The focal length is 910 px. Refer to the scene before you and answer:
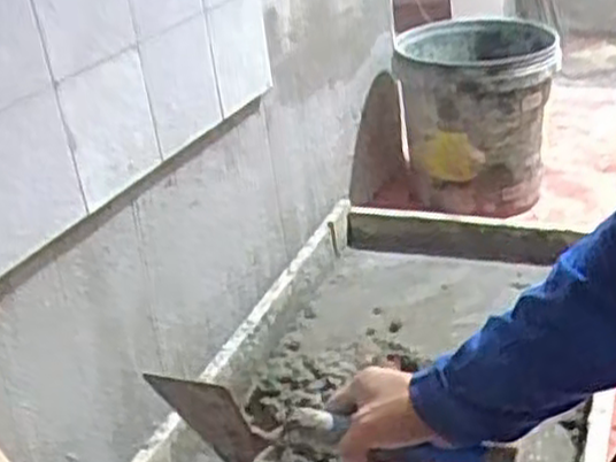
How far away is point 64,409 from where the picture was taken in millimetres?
1045

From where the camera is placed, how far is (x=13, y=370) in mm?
965

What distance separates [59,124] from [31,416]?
1.035ft

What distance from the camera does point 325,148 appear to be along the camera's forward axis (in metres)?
1.53

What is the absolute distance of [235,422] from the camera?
716 millimetres

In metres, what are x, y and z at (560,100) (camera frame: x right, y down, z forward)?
(0.536, -0.277, 1.915)

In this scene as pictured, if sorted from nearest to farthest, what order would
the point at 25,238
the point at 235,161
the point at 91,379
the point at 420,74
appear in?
the point at 25,238
the point at 91,379
the point at 235,161
the point at 420,74

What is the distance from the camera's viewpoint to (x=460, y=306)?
1343 millimetres

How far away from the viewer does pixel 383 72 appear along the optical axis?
5.274ft

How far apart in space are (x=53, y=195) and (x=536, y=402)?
1.928 feet

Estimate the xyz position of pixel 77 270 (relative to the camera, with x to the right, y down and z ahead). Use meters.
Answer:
(-0.253, 0.044, 1.015)

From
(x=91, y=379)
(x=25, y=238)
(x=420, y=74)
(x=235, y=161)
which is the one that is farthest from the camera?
(x=420, y=74)

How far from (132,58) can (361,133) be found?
64.4cm

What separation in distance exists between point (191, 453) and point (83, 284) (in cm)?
24.8

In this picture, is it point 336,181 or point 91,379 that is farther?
point 336,181

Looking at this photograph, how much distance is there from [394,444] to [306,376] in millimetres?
562

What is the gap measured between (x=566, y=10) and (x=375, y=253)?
3.012ft

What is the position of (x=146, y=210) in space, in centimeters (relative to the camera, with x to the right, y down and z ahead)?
(-19.9, -2.4, 113.5)

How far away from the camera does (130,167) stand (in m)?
1.07

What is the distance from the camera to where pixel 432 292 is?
4.558 feet

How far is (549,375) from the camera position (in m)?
0.57

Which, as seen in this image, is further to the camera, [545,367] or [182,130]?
[182,130]

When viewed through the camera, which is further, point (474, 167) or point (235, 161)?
point (474, 167)
